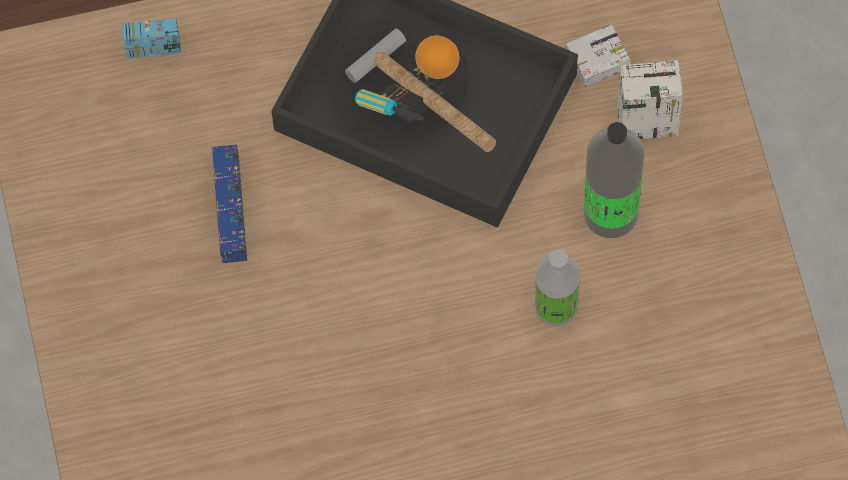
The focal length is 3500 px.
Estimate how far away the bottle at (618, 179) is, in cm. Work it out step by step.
Actual span: about 8.8 cm
Endpoints: (585, 177), (641, 182)
Span in pixels = sqrt((641 - 585)^2 + (182 - 177)^2) = 56 px
Depth = focal length * actual span / span in pixels = 3500 * 8.8 / 56 = 550.0 cm
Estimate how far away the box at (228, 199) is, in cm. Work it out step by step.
Actual span: about 19.1 cm
Endpoints: (224, 146), (234, 261)
Span in pixels = sqrt((234 - 224)^2 + (261 - 146)^2) = 115 px
Depth = focal length * actual span / span in pixels = 3500 * 19.1 / 115 = 581.3 cm
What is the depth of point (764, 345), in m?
5.492
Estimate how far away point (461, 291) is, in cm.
553.8
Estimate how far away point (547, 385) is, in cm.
547.3
